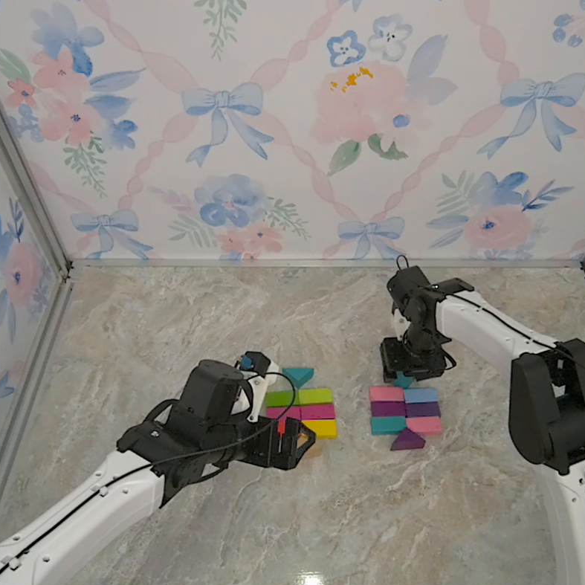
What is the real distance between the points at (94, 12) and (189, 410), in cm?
65.5
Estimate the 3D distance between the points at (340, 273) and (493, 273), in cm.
33.9
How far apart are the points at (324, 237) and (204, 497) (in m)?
0.61
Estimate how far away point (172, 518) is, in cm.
87.9
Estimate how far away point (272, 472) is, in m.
0.93
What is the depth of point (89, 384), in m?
1.04
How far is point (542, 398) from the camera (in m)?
0.61
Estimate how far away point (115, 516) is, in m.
0.52
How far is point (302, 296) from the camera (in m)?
1.18
